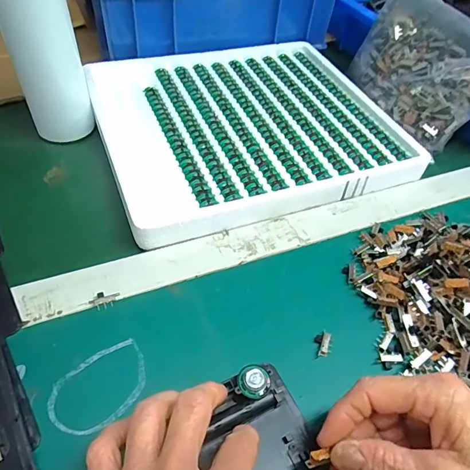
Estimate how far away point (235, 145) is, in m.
0.457
